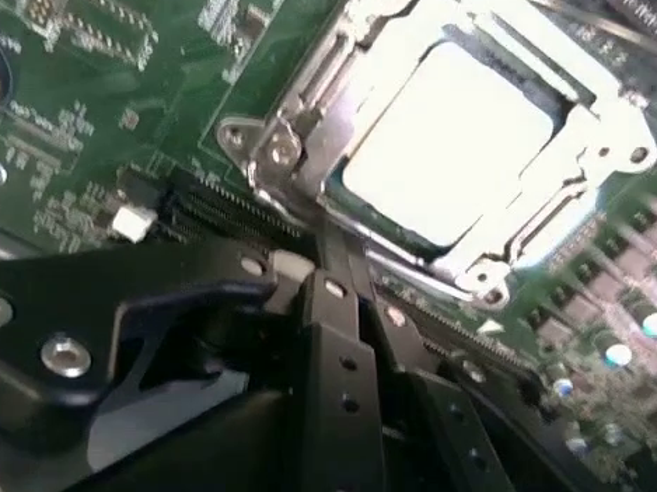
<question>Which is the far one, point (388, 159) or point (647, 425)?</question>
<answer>I think point (647, 425).</answer>
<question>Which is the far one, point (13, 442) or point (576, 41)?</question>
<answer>I think point (576, 41).</answer>
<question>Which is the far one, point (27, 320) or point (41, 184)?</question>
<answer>I think point (41, 184).</answer>
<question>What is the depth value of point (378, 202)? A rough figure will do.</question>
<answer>Somewhere near 15 cm.</answer>
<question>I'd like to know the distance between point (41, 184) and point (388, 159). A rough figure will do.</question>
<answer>10 cm or so.</answer>
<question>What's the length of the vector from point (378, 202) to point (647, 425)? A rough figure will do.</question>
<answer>Straight line: 15 cm.</answer>
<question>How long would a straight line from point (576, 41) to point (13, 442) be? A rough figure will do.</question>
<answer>About 15 cm apart.</answer>
